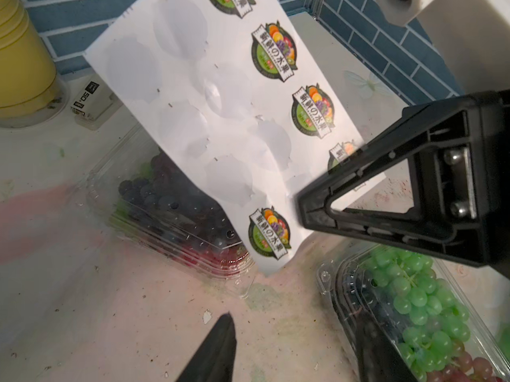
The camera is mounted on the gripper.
Prompt: A card covers exactly one half of the image, left or right. Which half must it be if the part of the mixed grape box seen at <417, 302> is hidden?
Response: right

Prompt: From the camera's view, which way should the gripper move to get away from the small white block seen at <93, 102>: right or left?
Response: right

